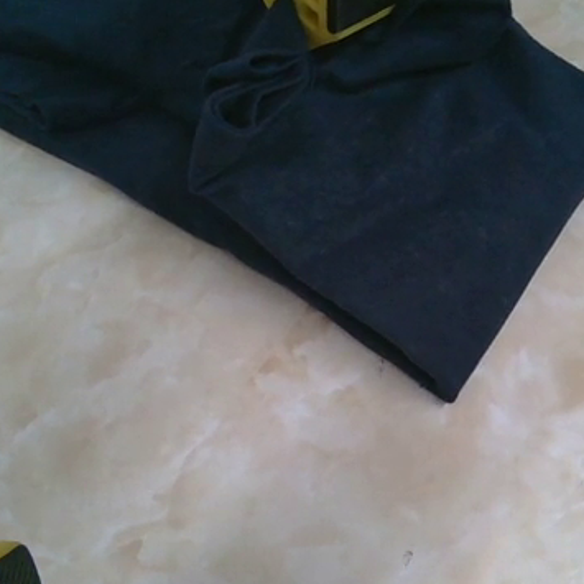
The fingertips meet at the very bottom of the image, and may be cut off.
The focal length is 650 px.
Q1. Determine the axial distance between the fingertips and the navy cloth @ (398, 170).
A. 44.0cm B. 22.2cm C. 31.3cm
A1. B.

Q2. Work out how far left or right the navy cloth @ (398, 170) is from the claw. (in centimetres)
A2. right by 1.8cm

